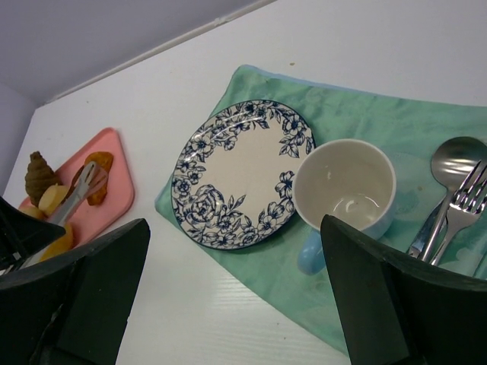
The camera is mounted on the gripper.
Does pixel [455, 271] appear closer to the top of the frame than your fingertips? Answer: no
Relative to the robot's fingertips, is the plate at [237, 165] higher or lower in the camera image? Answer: higher
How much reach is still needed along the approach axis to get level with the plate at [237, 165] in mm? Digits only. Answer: 209
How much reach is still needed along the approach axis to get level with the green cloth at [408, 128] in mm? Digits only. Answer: 178
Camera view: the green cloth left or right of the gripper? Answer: right
